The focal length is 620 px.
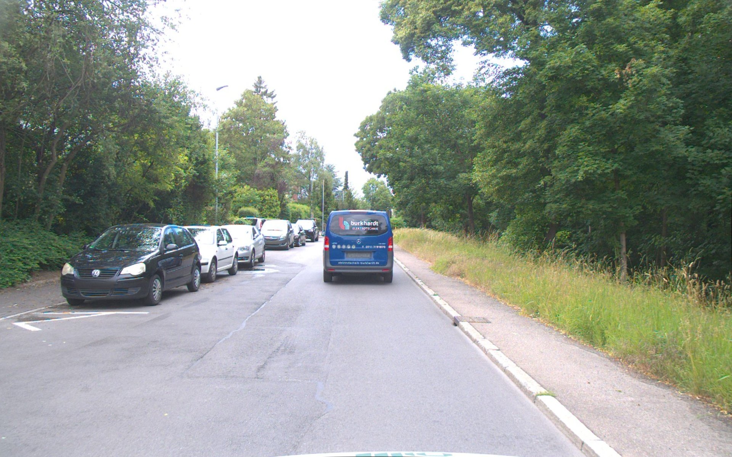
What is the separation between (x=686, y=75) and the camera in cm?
1868

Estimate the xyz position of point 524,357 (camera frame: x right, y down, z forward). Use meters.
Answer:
(1.70, 1.41, 6.88)

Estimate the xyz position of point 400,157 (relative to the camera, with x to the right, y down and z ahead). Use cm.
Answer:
(165, -366, 3534)

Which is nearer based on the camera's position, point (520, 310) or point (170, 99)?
point (520, 310)

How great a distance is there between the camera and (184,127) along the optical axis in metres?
20.4

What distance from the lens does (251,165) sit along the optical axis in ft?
212

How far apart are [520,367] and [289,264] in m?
17.1

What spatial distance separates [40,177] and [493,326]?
524 inches

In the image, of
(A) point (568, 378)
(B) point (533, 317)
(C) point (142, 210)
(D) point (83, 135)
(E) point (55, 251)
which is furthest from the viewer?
(C) point (142, 210)

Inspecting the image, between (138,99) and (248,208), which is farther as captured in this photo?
(248,208)

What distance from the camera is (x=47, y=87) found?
14055 mm

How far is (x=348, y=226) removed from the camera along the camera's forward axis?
15.4 metres

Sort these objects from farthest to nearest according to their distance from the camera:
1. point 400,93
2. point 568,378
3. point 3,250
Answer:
point 400,93 > point 3,250 > point 568,378

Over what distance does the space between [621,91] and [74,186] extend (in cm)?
1525

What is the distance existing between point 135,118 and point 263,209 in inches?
1746

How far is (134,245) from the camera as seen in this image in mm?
13256

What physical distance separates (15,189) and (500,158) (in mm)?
13943

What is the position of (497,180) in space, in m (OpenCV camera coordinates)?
(3.93, -1.33, 19.22)

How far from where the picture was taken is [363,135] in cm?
7722

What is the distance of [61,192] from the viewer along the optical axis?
15.4 m

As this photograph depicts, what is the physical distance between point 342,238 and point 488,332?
286 inches

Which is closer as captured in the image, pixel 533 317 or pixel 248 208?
pixel 533 317

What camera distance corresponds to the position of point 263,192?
62.4m
